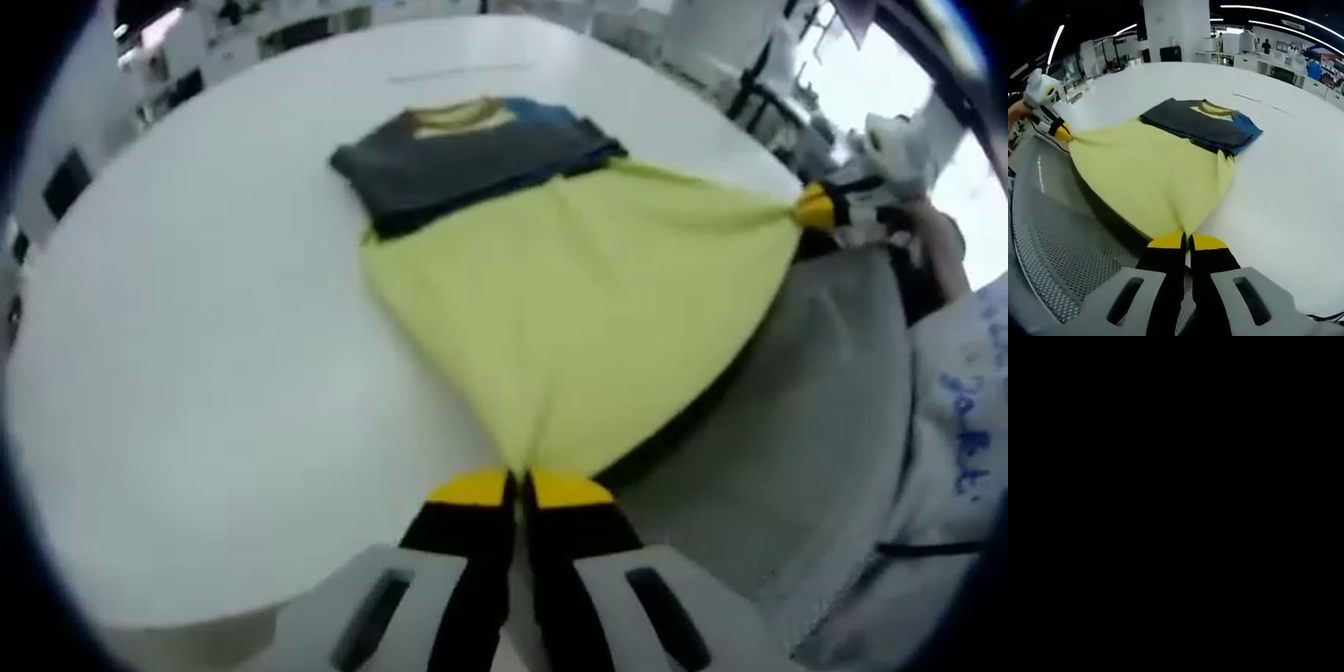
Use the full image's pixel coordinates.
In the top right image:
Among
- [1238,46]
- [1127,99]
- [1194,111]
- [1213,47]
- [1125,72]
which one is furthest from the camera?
[1213,47]

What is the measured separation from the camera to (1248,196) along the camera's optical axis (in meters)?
0.229

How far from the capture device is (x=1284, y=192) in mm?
218

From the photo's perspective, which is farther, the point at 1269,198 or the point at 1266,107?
the point at 1266,107

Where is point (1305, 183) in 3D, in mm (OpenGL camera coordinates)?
(265, -33, -219)

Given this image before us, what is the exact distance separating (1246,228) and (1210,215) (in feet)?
0.198

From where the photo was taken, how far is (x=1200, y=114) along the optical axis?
0.389 metres

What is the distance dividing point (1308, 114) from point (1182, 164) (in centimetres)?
58.8

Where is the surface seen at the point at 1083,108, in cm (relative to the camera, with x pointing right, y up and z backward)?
(-51.2, 32.0, -65.4)

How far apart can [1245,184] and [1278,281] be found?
178 mm

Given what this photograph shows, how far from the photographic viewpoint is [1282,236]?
169mm

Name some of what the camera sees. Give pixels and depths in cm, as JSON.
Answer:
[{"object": "yellow cloth", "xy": [1145, 178], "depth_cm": 24.9}, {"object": "table", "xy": [1303, 161], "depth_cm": 25.6}]

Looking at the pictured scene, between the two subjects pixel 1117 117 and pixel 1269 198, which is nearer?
pixel 1269 198

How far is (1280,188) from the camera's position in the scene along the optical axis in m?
0.226

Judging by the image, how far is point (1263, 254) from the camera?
16.0 centimetres

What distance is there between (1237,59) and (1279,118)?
2147 millimetres

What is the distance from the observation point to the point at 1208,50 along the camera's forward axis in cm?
199.5

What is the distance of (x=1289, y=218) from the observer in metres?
0.184
